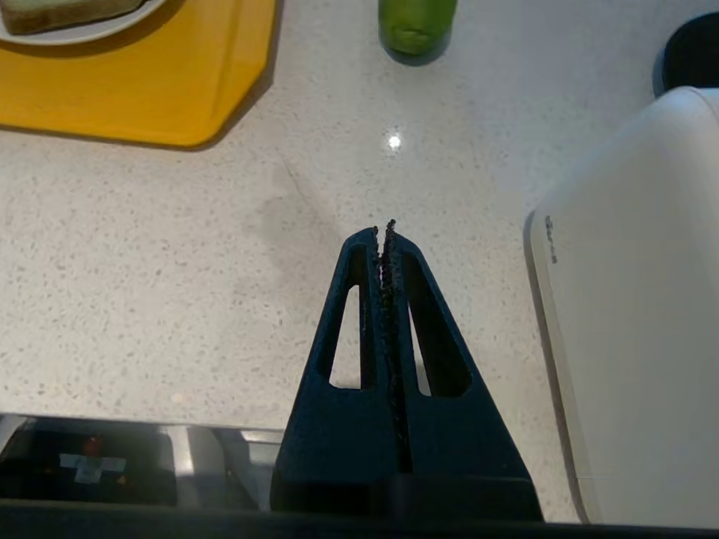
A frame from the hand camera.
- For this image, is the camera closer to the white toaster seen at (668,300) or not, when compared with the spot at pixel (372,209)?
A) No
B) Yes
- B
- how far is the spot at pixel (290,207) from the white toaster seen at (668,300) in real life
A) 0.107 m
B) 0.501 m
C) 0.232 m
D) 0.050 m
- C
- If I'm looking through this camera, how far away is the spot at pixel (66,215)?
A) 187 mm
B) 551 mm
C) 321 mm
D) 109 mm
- C
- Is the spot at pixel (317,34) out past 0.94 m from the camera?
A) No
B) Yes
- A
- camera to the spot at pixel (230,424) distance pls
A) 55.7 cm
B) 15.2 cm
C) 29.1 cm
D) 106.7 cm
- C
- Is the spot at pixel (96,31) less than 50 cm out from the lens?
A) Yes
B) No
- A
